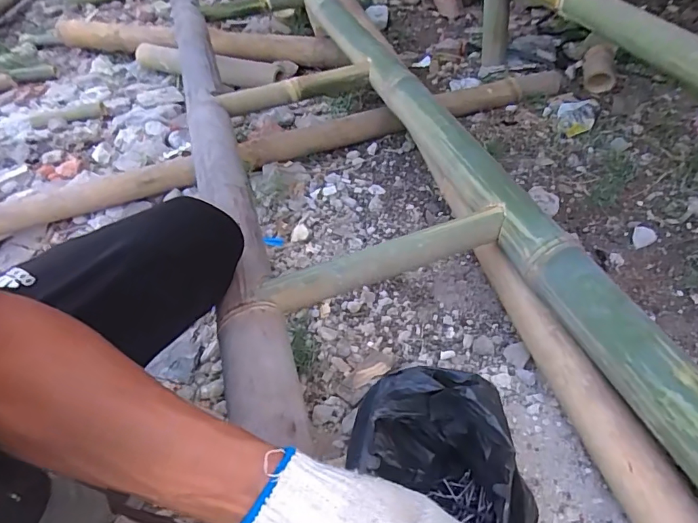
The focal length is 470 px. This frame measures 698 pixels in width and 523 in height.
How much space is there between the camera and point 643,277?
27.32 inches

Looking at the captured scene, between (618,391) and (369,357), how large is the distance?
12.18 inches

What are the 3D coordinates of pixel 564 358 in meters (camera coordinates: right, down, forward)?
(0.247, 0.111, 0.517)

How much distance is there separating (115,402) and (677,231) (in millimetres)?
841

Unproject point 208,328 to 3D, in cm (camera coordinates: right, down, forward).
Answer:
(-21.4, 10.4, 73.8)

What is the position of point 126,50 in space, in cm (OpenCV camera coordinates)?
(-66.0, -63.2, 144.7)

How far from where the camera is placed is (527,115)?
1.045m

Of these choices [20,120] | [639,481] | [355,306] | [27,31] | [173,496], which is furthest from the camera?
[27,31]

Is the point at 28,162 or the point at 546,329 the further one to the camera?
the point at 28,162

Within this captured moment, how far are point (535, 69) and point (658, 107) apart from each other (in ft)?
1.034

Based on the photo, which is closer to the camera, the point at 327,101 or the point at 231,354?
the point at 231,354

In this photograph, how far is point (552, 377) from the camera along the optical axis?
1.717 ft

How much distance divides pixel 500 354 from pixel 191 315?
0.392m

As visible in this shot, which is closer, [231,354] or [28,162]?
[231,354]

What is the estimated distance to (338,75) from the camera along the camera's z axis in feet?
2.930

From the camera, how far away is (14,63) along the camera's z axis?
1628 millimetres

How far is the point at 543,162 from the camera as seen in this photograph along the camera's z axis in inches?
36.54

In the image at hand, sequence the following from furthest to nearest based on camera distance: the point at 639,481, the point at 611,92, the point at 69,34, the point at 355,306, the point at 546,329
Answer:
the point at 69,34
the point at 611,92
the point at 355,306
the point at 546,329
the point at 639,481

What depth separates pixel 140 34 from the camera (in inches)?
57.67

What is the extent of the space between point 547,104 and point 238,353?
92.3 cm

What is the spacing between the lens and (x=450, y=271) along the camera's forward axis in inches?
29.69

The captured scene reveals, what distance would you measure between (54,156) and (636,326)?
125.7cm

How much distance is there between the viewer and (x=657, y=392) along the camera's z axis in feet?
1.356
